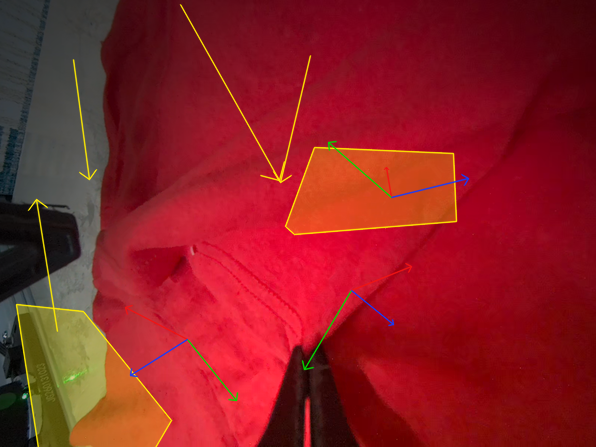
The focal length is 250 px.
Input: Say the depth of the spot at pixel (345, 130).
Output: Approximately 0.08 m.
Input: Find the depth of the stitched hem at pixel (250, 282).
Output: Approximately 0.11 m.
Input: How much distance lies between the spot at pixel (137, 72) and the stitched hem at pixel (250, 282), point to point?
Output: Approximately 0.15 m.
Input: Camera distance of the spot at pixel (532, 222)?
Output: Approximately 0.06 m.
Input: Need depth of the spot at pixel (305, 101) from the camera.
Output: Approximately 0.09 m.
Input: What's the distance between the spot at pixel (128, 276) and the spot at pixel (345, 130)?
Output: Approximately 0.12 m.
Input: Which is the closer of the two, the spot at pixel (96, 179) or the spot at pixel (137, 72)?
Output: The spot at pixel (137, 72).
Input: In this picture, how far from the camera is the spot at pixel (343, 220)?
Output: Approximately 0.09 m.
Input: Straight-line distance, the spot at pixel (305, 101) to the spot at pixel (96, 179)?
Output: Approximately 0.22 m.
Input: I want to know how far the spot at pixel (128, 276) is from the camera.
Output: Approximately 0.12 m.
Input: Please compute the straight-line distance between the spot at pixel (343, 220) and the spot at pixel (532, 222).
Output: Approximately 0.05 m.
